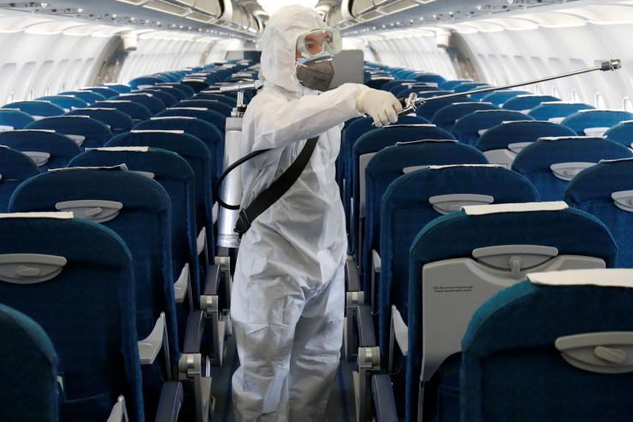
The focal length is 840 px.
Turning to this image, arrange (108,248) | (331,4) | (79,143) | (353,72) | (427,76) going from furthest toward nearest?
1. (331,4)
2. (427,76)
3. (79,143)
4. (353,72)
5. (108,248)

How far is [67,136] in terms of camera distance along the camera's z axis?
662cm

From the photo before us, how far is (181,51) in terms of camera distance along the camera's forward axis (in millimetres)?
43986

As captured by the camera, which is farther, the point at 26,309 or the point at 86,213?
the point at 86,213

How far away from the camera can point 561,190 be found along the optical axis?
17.9 ft

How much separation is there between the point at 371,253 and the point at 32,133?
3.10m

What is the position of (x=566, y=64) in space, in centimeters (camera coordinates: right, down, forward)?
(513, -301, 1717)

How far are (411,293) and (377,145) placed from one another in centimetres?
351

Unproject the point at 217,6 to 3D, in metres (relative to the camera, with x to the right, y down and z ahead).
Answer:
(-2.48, -5.16, 21.43)

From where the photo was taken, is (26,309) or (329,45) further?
(329,45)

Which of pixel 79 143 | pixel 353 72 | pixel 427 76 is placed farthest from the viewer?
pixel 427 76

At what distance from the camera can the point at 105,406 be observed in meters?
2.88

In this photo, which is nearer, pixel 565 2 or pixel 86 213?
pixel 86 213

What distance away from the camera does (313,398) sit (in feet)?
13.2

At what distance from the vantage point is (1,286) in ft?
9.22

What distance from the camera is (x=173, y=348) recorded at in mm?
4012

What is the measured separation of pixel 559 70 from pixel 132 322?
16.8m

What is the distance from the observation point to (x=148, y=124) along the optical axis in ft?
25.1

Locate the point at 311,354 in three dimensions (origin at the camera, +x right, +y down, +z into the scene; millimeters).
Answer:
(-24, 693, 4047)

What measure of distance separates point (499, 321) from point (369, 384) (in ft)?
8.79

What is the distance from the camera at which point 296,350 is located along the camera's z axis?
405 centimetres

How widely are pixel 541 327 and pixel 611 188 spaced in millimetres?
2616

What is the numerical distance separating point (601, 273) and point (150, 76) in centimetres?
2341
